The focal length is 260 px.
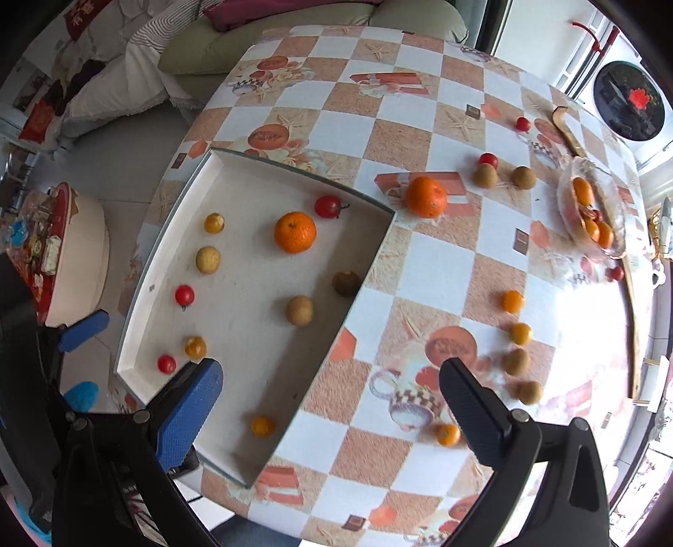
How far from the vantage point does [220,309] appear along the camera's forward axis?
241 millimetres

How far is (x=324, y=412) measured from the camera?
0.730ft

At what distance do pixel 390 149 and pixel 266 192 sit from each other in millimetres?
140

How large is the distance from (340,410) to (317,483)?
93 millimetres

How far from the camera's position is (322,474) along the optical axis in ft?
0.698

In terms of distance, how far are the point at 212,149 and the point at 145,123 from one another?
1.579 m

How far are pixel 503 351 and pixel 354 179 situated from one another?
22.7 centimetres

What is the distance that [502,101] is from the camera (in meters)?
0.233

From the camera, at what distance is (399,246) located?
232mm

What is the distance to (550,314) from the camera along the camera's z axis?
202 mm

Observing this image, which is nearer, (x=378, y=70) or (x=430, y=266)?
(x=430, y=266)

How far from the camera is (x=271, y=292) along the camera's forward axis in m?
0.237

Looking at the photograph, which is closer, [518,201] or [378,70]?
[518,201]

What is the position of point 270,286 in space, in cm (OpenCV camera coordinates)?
(-5.6, -0.1, 23.8)

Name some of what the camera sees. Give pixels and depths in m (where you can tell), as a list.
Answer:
- long wooden stick (631, 303)
- small orange fruit (263, 425): 0.207 m
- glass bowl (589, 210)

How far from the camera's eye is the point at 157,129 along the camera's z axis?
1.039m

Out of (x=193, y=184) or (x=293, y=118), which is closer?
(x=193, y=184)

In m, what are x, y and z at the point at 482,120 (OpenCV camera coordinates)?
(0.191, -0.209, 0.234)
